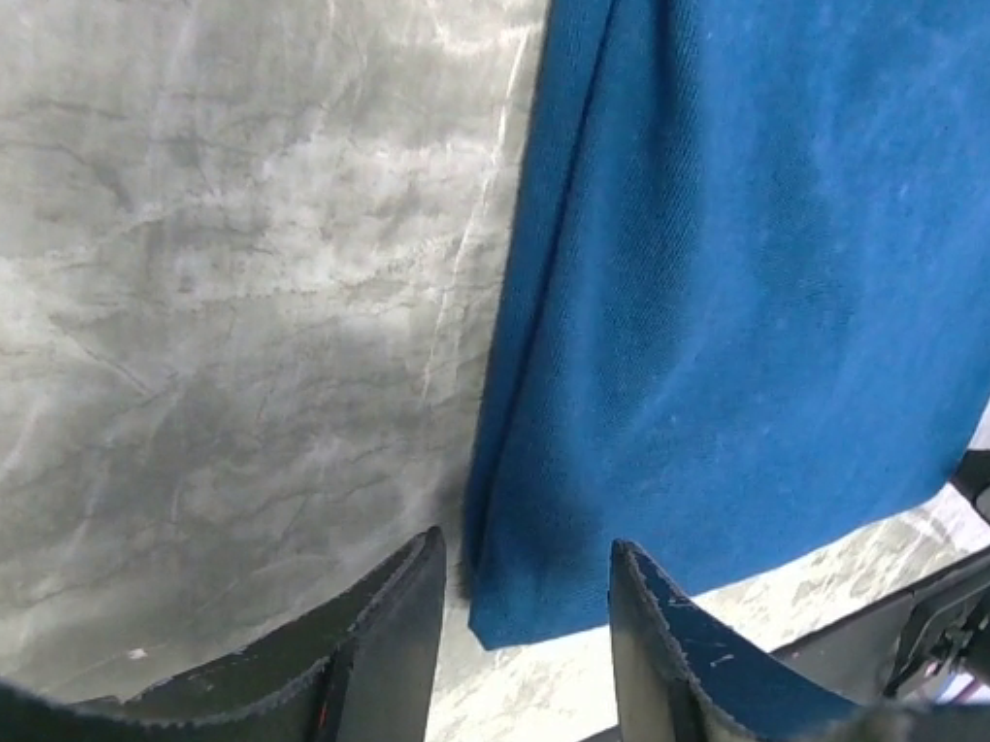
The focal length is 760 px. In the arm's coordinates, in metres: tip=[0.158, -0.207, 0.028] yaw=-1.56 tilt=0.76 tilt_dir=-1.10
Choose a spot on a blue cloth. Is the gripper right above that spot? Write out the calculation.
Blue cloth: at (798, 210)
Spot straight below the gripper: (486, 521)
Offset right in the picture ≈ 0.077 m
Offset up in the picture ≈ 0.054 m
Picture right, in the arm's axes = (cos(yaw), sin(yaw)) = (cos(-1.56), sin(-1.56)) = (0.011, -1.000)
Picture up, in the arm's axes = (-sin(yaw), cos(yaw)) = (1.000, 0.011)
Move = offset right · picture right + offset up · picture up = 0.077 · (0.011, -1.000) + 0.054 · (1.000, 0.011) = (0.055, -0.076) m
New position = tip + move = (0.158, -0.207) + (0.055, -0.076) = (0.213, -0.283) m
Distance to move = √(0.055² + (-0.076)²) = 0.094 m
Lined up (within 0.02 m)? 0.094 ≥ 0.02, so no
